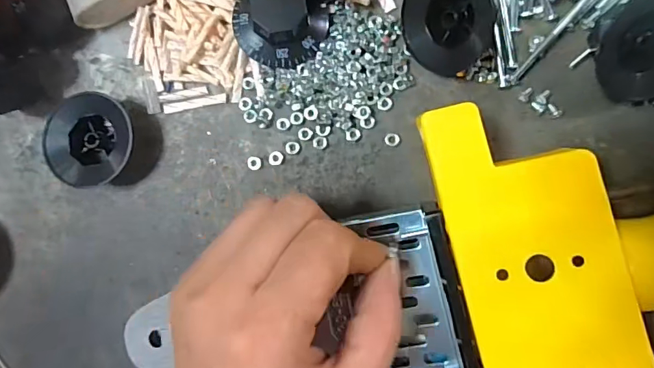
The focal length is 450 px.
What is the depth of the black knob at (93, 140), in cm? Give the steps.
Edge pixels: (87, 92), (87, 188)
Real size ≈ 5.2 cm
Apparent size = 188 − 92 = 96 px
Depth = focal length × real size ÷ apparent size = 450 × 5.2 ÷ 96 = 24.4 cm
